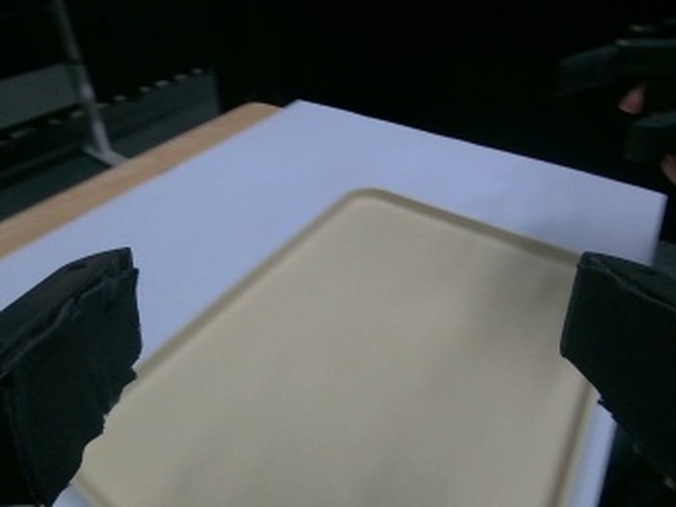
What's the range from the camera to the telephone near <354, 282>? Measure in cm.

Can't see any telephone

Need depth of pixel <195, 385> from the camera. Measure in cm.

31.3

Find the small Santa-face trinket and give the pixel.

Not in the image

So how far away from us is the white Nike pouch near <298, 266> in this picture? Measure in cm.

Not found

